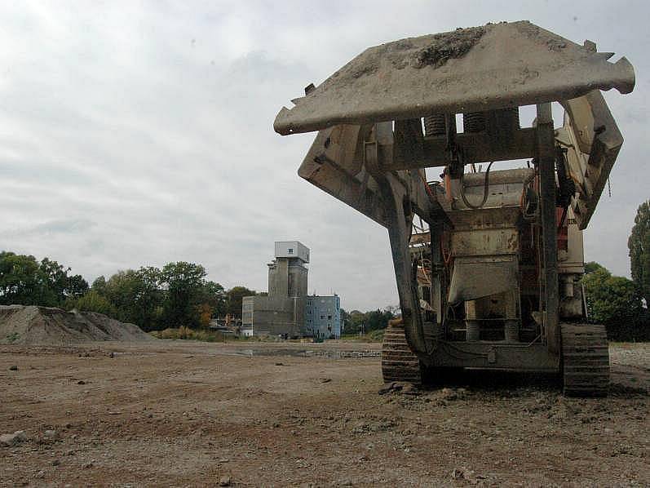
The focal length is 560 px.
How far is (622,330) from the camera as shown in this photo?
1439 inches

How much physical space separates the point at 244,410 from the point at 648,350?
18223 millimetres

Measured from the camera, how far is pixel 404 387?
6.16 meters

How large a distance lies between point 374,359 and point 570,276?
851cm

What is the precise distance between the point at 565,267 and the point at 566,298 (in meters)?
0.41

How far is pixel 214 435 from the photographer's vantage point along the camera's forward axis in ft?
13.3

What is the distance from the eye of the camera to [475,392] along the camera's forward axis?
629cm

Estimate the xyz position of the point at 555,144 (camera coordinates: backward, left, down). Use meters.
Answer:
(-5.11, -2.11, -0.91)

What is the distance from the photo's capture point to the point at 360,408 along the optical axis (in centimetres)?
516

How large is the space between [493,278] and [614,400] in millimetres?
1919

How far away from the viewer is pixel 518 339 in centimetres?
673

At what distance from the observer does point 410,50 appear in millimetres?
4355

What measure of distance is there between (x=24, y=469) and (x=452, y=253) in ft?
17.7

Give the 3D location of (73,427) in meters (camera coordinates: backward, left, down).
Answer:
(-4.30, 1.93, 1.40)

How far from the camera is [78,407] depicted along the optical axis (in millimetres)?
5320

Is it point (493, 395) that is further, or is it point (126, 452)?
point (493, 395)

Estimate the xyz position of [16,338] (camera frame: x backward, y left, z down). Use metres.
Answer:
(-27.28, 15.02, 4.59)

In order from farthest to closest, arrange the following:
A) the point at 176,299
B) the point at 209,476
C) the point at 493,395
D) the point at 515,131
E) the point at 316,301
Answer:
the point at 316,301 → the point at 176,299 → the point at 493,395 → the point at 515,131 → the point at 209,476

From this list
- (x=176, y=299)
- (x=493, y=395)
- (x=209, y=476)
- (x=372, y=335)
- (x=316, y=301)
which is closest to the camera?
(x=209, y=476)

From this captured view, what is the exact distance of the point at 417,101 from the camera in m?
3.79

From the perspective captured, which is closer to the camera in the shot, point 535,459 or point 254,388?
point 535,459

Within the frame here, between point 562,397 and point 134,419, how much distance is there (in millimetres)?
4107

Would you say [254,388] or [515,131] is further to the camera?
[254,388]
